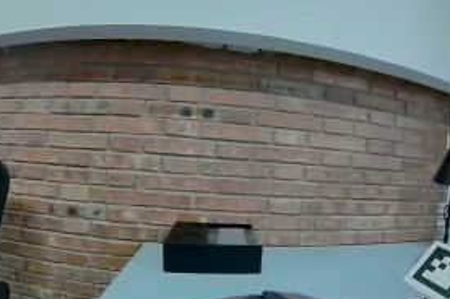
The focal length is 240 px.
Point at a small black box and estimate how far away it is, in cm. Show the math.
Position in the image: (194, 246)
Endpoints: (163, 246), (260, 250)
Apparent size = √((260 - 163)² + (250 - 246)²) = 97 px
Real size ≈ 23.9 cm
Depth = focal length × real size / apparent size = 240 × 23.9 / 97 = 59.1 cm
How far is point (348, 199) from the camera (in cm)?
85.6
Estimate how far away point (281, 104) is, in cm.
80.0
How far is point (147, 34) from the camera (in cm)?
63.8
